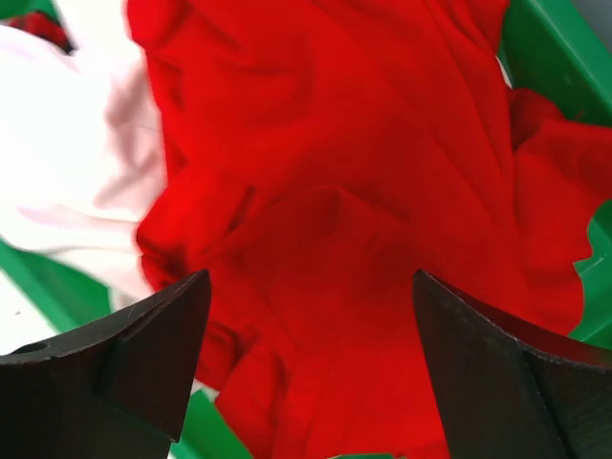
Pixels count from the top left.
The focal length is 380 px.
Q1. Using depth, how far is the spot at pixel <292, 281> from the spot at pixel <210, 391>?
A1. Around 7.4 centimetres.

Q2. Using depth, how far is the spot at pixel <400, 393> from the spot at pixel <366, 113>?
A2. Around 13.1 centimetres.

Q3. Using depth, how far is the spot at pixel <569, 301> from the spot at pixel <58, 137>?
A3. Around 25.1 centimetres.

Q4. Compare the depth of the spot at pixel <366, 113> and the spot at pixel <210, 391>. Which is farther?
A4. The spot at pixel <210, 391>.

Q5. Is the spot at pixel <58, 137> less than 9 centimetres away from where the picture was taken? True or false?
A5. False.

